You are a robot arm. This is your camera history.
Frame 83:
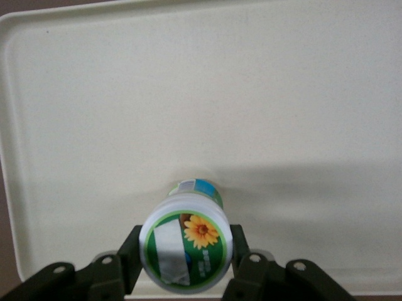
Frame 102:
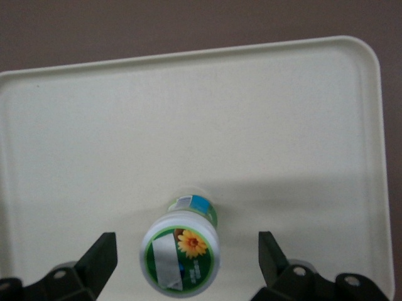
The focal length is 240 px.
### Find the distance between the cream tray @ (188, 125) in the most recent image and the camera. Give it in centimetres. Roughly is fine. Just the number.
24

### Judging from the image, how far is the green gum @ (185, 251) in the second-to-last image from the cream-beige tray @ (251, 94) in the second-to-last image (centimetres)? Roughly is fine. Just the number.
14

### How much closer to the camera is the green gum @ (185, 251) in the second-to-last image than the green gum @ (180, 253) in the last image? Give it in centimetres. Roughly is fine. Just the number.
2

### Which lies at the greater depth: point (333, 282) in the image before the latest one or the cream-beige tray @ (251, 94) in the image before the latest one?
cream-beige tray @ (251, 94) in the image before the latest one

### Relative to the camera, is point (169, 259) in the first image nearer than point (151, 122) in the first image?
Yes.

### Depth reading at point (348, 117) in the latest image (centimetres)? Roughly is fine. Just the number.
23

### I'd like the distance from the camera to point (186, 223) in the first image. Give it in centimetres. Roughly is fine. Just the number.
13

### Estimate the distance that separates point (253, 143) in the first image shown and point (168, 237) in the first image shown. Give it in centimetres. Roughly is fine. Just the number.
12

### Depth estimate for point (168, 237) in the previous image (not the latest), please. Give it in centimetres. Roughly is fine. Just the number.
13

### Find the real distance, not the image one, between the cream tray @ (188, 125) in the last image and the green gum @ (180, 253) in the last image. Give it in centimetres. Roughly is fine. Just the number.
12

